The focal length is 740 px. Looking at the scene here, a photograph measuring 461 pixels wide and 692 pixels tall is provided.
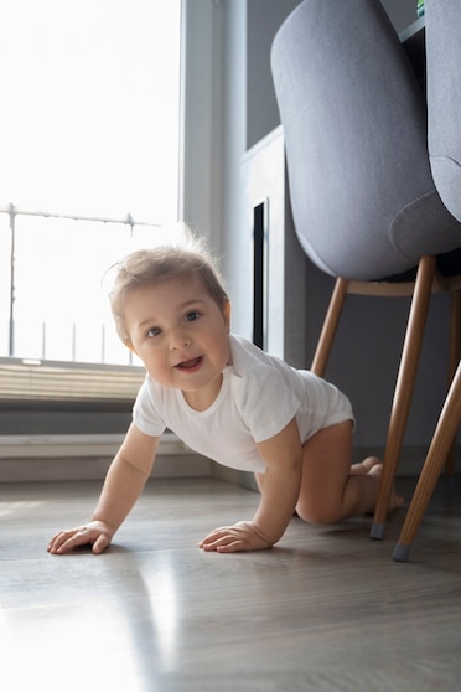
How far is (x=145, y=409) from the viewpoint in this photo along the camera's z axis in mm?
1178

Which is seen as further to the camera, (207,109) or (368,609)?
(207,109)

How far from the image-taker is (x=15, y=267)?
2.82 m

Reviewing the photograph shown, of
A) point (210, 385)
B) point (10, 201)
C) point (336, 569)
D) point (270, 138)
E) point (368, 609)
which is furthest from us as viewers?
point (10, 201)

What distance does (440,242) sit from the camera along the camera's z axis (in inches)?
44.1

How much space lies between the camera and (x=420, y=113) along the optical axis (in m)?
1.09

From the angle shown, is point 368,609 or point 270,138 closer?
point 368,609

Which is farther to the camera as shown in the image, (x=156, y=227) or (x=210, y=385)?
(x=156, y=227)

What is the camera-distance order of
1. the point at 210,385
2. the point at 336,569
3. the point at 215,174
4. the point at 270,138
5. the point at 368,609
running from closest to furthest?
the point at 368,609 < the point at 336,569 < the point at 210,385 < the point at 270,138 < the point at 215,174

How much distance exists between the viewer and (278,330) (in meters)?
1.66

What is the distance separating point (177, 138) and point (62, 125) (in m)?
0.34

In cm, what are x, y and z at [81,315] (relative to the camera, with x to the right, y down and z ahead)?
(-58, -12, 291)

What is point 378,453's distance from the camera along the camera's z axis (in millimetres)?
1867

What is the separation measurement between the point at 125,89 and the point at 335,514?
147 centimetres

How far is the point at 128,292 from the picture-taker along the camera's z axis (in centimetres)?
106

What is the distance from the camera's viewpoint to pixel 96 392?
195 centimetres

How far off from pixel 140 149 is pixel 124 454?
1280 mm

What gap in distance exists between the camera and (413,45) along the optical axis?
124 centimetres

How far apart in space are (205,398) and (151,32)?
1.43 m

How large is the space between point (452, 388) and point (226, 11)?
154 centimetres

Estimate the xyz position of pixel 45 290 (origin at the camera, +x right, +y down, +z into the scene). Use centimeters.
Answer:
(-70, -21, 282)

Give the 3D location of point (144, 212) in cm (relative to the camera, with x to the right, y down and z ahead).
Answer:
(-27, -41, 231)

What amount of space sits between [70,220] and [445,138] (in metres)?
2.13
